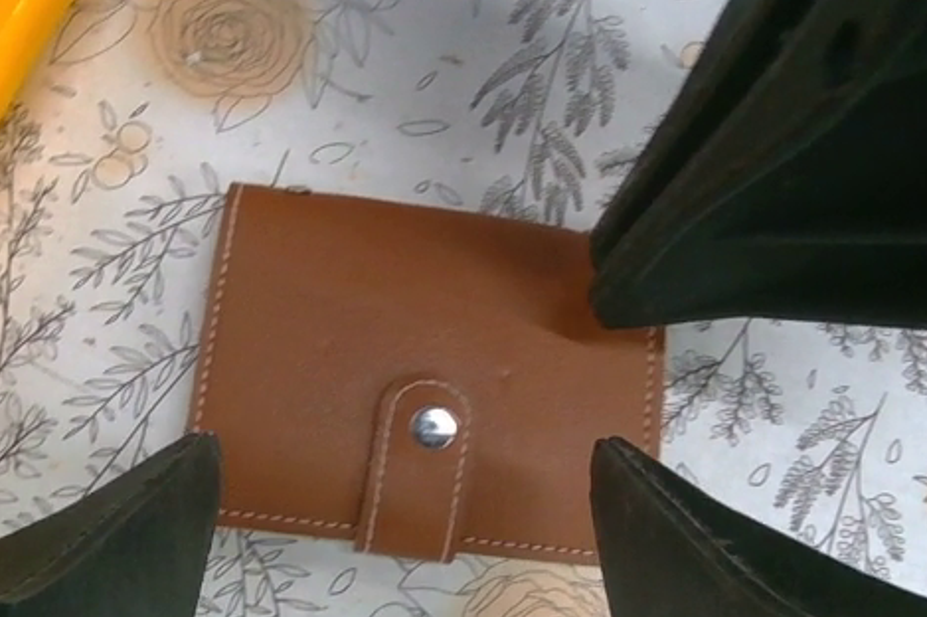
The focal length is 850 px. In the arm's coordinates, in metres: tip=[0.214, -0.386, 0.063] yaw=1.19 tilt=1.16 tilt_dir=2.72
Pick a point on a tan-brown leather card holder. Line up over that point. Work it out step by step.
Tan-brown leather card holder: pixel (418, 382)
Where the gripper would land: (393, 473)
Gap right in the picture ≈ 0.005 m
Gap up in the picture ≈ 0.019 m
Picture right, in the arm's axes = (cos(yaw), sin(yaw)) = (cos(1.19), sin(1.19)) = (0.372, 0.928)
Picture up, in the arm's axes = (-sin(yaw), cos(yaw)) = (-0.928, 0.372)
Move = gap right × picture right + gap up × picture up = 0.005 × (0.372, 0.928) + 0.019 × (-0.928, 0.372) = (-0.016, 0.012) m
New position = tip + move = (0.214, -0.386) + (-0.016, 0.012) = (0.198, -0.374) m
Distance to move = √((-0.016)² + 0.012²) = 0.02000 m
Lined up before moving (within 0.02 m)? 0.02000 ≥ 0.02, so no
